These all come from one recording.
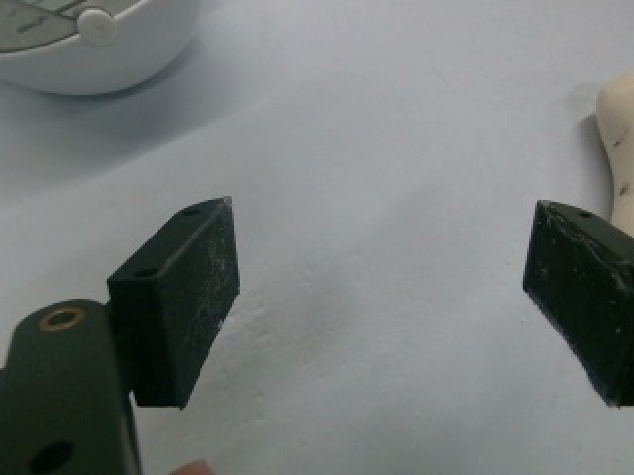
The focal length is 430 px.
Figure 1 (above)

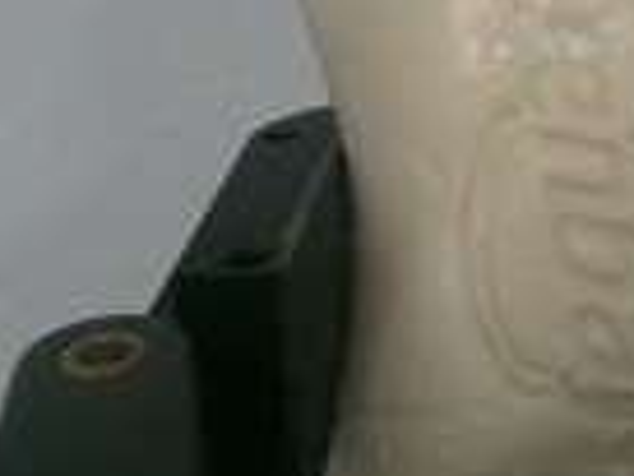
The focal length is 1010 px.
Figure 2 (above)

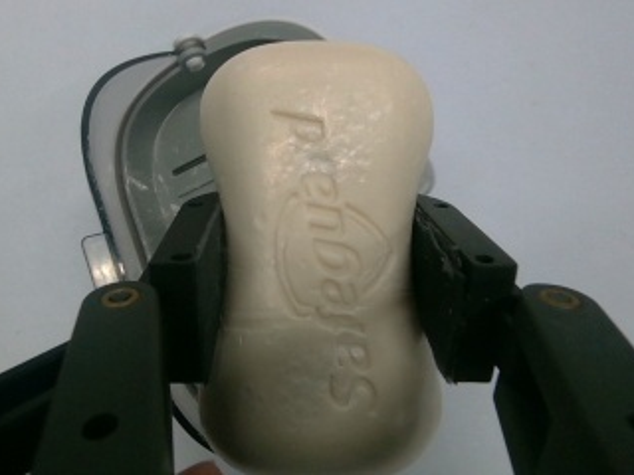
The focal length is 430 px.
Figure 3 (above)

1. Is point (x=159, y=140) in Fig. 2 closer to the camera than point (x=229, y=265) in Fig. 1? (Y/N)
N
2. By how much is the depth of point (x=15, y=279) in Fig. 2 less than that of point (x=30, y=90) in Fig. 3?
2.6 cm
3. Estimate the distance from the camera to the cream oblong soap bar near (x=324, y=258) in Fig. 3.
approximately 8.9 cm
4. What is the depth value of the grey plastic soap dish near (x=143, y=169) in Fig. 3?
approximately 14.0 cm
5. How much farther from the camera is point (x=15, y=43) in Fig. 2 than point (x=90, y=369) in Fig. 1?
8.5 cm
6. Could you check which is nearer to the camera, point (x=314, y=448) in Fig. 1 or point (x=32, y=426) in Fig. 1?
point (x=32, y=426) in Fig. 1
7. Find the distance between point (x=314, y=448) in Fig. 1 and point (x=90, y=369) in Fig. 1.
approximately 8.3 cm
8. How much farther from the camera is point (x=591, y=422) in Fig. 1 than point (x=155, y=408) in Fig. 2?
6.0 cm
